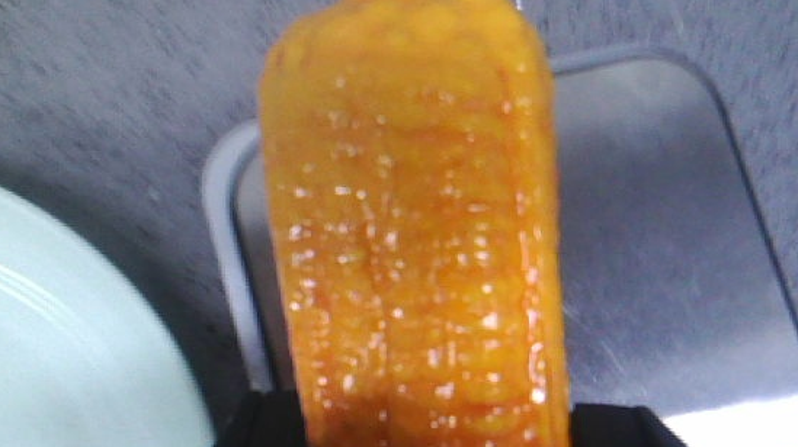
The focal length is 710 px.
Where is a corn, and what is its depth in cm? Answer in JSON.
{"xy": [407, 124], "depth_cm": 8.8}
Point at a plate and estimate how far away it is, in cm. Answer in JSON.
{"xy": [99, 428], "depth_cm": 18.1}
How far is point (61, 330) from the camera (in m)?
0.18
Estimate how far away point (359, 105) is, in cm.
8.8
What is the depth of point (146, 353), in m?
0.18
